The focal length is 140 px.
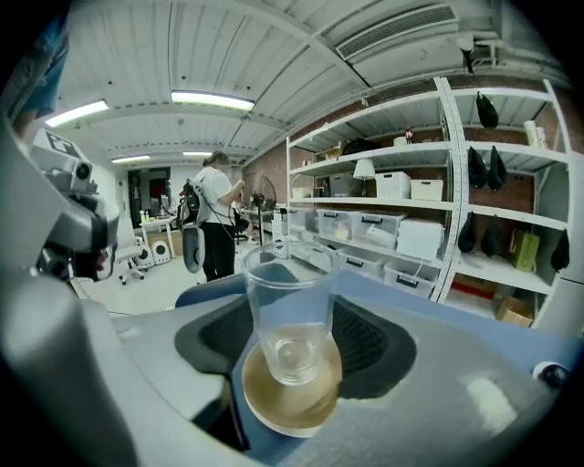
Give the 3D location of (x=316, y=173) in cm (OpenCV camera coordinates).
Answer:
(35.7, -82.3, 197.3)

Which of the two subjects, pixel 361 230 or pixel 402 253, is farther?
pixel 361 230

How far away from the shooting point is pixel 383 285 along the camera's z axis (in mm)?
313

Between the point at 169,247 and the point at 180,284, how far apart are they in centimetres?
118.5

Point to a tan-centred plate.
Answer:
[292,406]

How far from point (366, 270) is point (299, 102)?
9.432ft

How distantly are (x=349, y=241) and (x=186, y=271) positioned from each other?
7.576 ft

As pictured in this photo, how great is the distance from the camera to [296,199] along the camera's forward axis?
75.10 inches

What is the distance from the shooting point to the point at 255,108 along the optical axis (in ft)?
6.919

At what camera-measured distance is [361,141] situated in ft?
3.403

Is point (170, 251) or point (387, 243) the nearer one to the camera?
point (387, 243)

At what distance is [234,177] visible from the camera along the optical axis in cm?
505.8

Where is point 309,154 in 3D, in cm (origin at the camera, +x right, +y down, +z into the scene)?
(33.1, -141.1, 243.5)

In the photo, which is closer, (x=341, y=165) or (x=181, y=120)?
(x=341, y=165)

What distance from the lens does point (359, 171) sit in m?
1.134

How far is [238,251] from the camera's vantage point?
8.819 feet

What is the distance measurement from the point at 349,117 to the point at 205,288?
64.56 inches

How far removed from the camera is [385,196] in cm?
102.8
